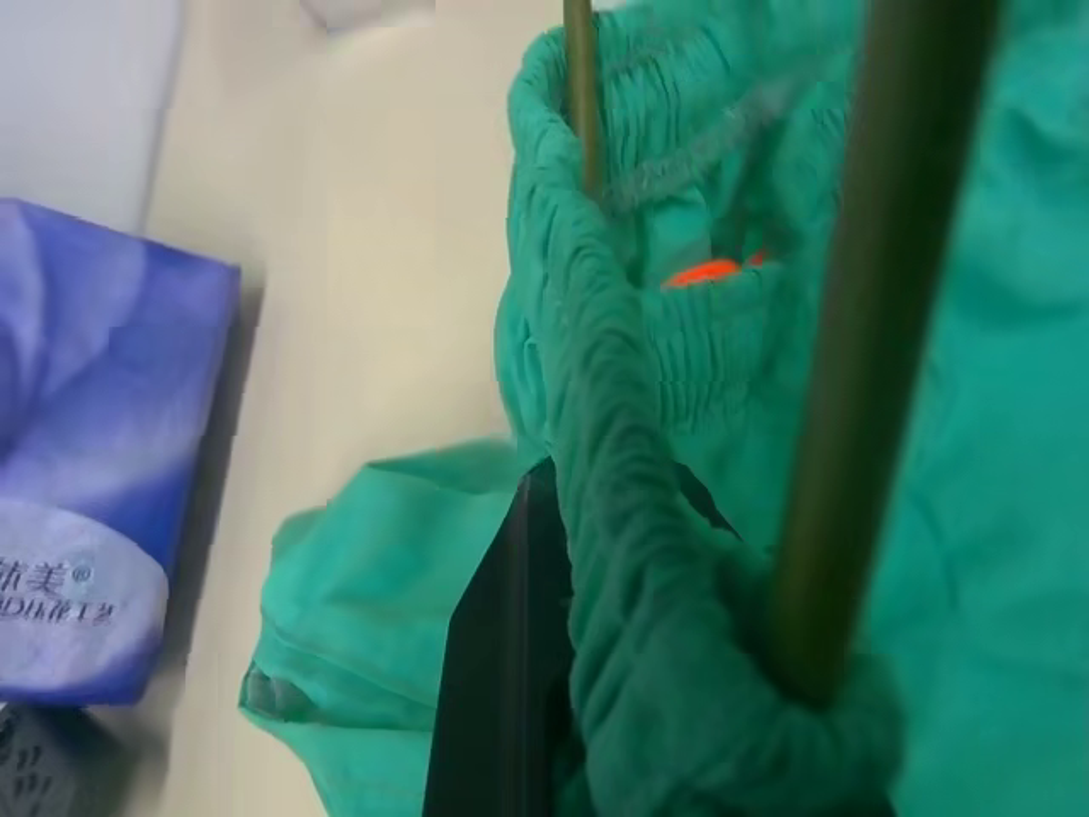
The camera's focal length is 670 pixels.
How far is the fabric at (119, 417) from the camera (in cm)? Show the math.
True span ≈ 23.8 cm
Edges: (119, 234), (119, 702)
Apparent span = 702 - 234 = 468 px
Distance = focal length · true span / apparent span = 670 · 23.8 / 468 = 34.1 cm
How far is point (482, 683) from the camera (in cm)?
6.3
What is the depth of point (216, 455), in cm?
38.2
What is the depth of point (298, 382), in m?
0.359
